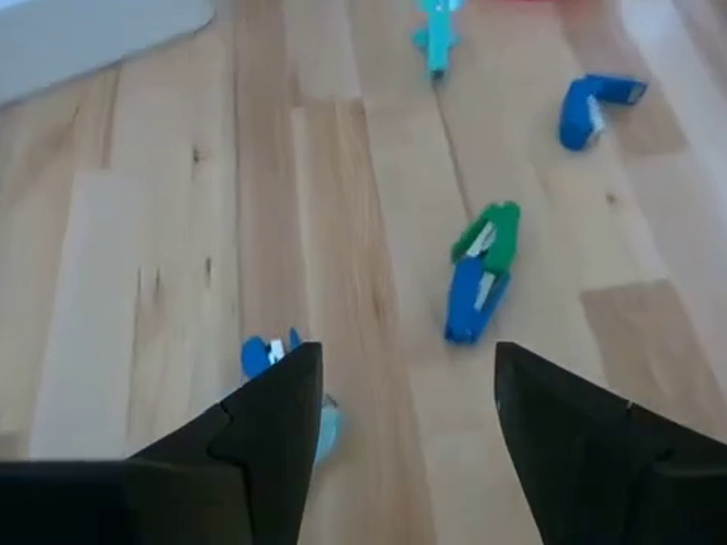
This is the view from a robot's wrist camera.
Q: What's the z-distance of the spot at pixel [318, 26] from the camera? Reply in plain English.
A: The distance between the lens and the spot at pixel [318, 26] is 13.1 inches.
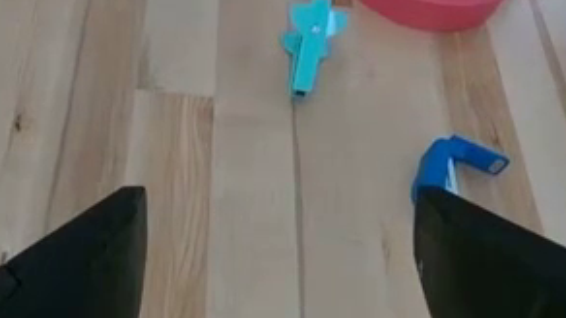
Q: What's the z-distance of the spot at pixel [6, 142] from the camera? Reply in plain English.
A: The distance between the lens and the spot at pixel [6, 142] is 12.1 inches.
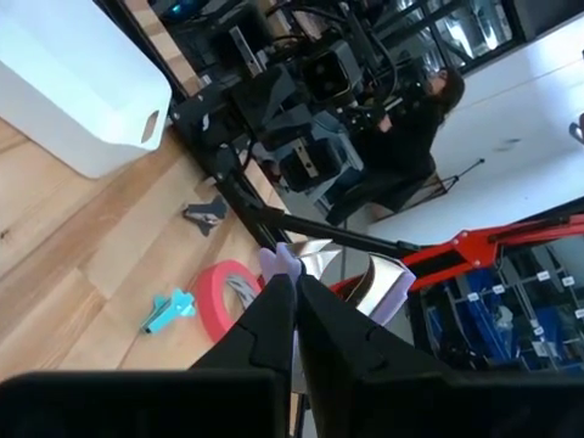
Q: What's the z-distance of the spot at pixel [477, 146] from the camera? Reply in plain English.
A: The distance between the lens and the spot at pixel [477, 146] is 176.2 inches.
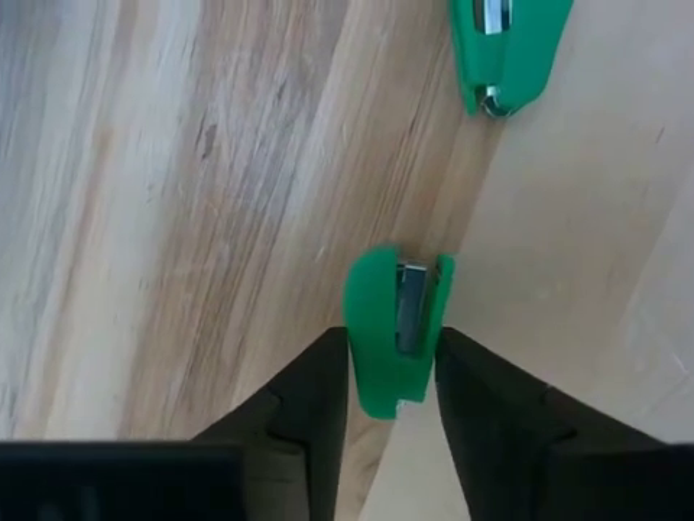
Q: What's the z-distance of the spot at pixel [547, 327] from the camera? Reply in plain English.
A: The distance between the lens and the spot at pixel [547, 327] is 4.5 inches.
